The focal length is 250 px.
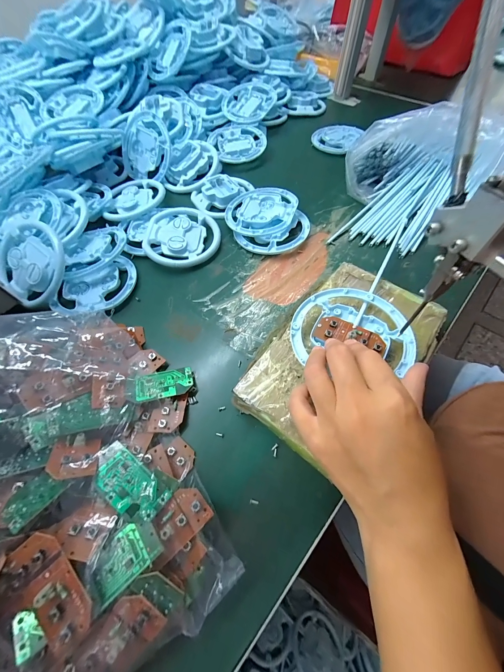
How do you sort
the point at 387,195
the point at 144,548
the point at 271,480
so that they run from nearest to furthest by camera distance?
1. the point at 144,548
2. the point at 271,480
3. the point at 387,195

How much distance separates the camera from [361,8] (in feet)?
1.521

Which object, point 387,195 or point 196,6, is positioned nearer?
point 387,195

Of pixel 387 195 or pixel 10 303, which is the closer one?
pixel 10 303

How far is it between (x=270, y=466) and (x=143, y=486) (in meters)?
0.099

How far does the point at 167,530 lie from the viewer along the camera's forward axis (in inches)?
6.58

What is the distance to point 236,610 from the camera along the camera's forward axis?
169 mm

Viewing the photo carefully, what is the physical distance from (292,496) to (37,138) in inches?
24.09

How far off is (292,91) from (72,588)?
802 mm

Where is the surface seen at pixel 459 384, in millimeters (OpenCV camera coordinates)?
(288, 67, 348)

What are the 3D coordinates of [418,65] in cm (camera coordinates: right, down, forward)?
(42.2, -68.7, 63.9)

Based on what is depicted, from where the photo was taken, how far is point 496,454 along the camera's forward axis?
0.743 feet

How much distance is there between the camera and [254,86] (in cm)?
50.0

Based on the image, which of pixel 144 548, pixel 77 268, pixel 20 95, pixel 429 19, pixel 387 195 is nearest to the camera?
pixel 144 548

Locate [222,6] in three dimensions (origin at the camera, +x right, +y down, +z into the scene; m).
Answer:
(-0.059, -0.661, 0.505)

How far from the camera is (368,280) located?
0.286 metres

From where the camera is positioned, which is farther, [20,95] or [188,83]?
[188,83]

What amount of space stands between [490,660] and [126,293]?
0.386 m

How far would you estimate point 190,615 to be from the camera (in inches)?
6.15

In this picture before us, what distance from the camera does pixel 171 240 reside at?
0.336 meters

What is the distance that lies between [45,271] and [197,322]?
192mm

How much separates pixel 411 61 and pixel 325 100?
0.282 m

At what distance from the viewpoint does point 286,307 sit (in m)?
0.298
